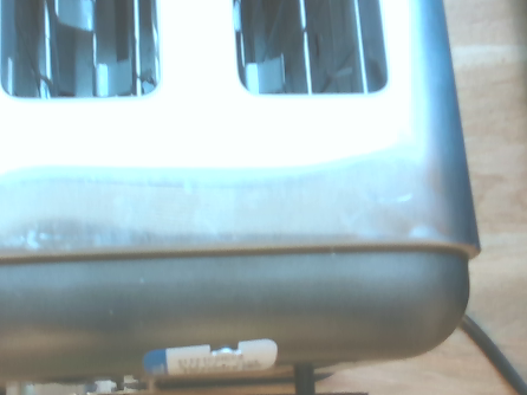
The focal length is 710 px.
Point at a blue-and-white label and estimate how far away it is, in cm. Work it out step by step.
Pixel: (253, 355)
Edge pixels: (143, 362), (276, 354)
Size in pixels = sqrt((276 - 143)^2 + (362 - 354)^2) = 133 px
Actual size ≈ 3.2 cm
Distance = focal length * actual size / size in pixels = 710 * 3.2 / 133 = 17.1 cm
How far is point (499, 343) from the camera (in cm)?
34.8
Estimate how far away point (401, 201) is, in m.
0.169
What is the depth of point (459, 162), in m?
0.175
